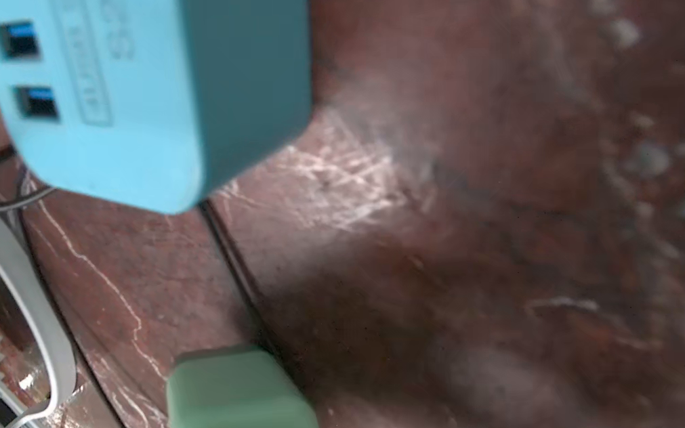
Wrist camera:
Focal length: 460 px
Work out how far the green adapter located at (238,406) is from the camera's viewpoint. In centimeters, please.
8.4 centimeters

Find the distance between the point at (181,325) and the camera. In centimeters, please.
12.9 centimeters

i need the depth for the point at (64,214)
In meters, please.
0.134 meters

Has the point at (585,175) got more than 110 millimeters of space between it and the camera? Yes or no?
no

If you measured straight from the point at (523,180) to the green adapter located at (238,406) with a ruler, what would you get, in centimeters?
6.1 centimeters

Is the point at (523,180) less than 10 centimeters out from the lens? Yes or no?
yes

